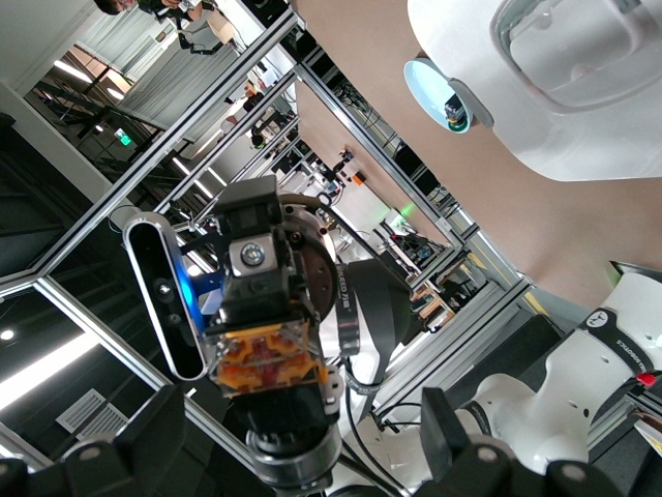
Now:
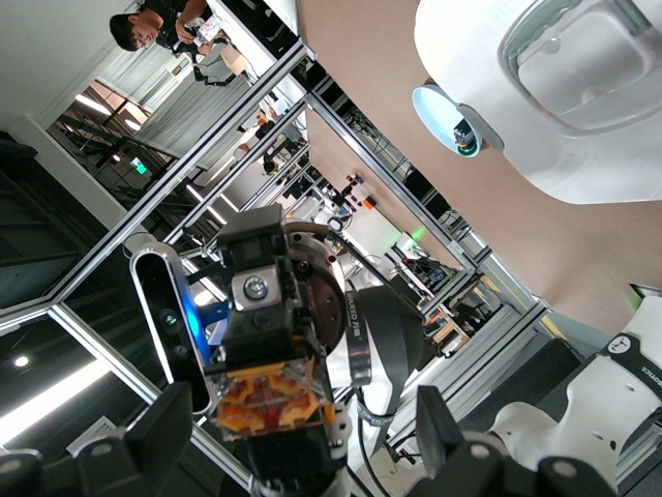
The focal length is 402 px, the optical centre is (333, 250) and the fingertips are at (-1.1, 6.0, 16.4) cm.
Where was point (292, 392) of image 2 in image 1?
[289, 352]
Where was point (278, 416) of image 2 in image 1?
[275, 374]
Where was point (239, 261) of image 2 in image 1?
[235, 229]
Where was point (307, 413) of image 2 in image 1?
[303, 371]
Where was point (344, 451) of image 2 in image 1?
[337, 408]
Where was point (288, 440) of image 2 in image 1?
[284, 397]
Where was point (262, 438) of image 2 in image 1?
[259, 395]
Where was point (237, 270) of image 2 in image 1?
[233, 238]
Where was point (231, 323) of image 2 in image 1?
[229, 288]
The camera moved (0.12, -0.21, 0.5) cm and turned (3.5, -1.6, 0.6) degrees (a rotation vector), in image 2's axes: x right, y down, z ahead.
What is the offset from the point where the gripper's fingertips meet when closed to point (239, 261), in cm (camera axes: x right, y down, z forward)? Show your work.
In image 1: (235, 229)
Lens distortion: small
Corrected for the turn = (235, 229) rotated by (-3.5, 1.6, -0.6) degrees = (247, 255)
Shift in x = 247 − 239 = 8 px, too small to triangulate
Estimated depth ≈ 16.7 cm
Right of the camera = (x − centre x) × depth / focal length = (239 − 333) × 16.7 / 402 = -3.9 cm
Down from the camera = (y − centre y) × depth / focal length = (261 − 250) × 16.7 / 402 = 0.5 cm
Offset = (right, down, depth) − fingertips = (-3.9, 0.5, 16.7) − (-1.1, 6.0, 16.4) = (-2.8, -5.5, 0.3) cm
Between the fingers? no
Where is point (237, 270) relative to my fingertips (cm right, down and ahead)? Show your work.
In image 1: (233, 238)
Lens distortion: small
Corrected for the turn = (233, 238) rotated by (-3.5, 1.6, -0.6) degrees = (245, 264)
Shift in x = 245 − 237 = 8 px, too small to triangulate
Estimated depth ≈ 16.2 cm
Right of the camera = (x − centre x) × depth / focal length = (237 − 333) × 16.2 / 402 = -3.9 cm
Down from the camera = (y − centre y) × depth / focal length = (270 − 250) × 16.2 / 402 = 0.8 cm
Offset = (right, down, depth) − fingertips = (-3.9, 0.8, 16.2) − (-1.1, 6.0, 16.4) = (-2.8, -5.2, -0.2) cm
Between the fingers? no
